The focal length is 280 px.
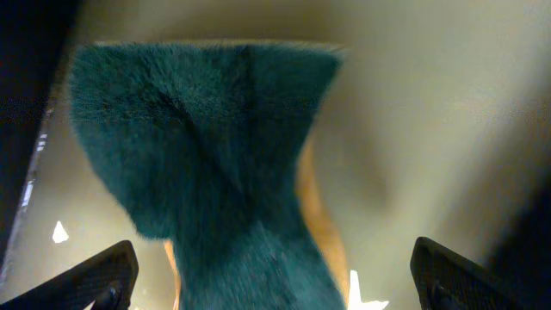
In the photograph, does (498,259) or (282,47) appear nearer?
(282,47)

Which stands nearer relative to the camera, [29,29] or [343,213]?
[29,29]

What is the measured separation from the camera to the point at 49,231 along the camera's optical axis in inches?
4.38

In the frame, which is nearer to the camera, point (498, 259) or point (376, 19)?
point (376, 19)

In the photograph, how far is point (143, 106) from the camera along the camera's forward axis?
3.78 inches

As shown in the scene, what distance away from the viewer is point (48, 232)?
111 mm

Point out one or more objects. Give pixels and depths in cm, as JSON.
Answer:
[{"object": "green-and-yellow sponge", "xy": [207, 147], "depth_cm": 9.7}]

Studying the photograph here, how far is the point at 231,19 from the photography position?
9.4 centimetres

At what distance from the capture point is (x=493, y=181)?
11.1 centimetres

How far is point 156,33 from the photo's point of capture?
0.311 ft

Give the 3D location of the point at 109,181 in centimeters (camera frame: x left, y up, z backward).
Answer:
(6.3, -1.0, -10.4)

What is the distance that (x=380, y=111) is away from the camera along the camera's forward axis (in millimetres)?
103

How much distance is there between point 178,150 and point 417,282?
93mm

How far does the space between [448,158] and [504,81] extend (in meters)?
0.033

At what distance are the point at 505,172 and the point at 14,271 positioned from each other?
0.668 feet

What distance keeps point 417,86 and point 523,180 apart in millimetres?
60

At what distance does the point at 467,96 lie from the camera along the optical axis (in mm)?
102

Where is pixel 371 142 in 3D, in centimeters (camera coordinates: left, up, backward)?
(-3.6, 0.5, -10.6)
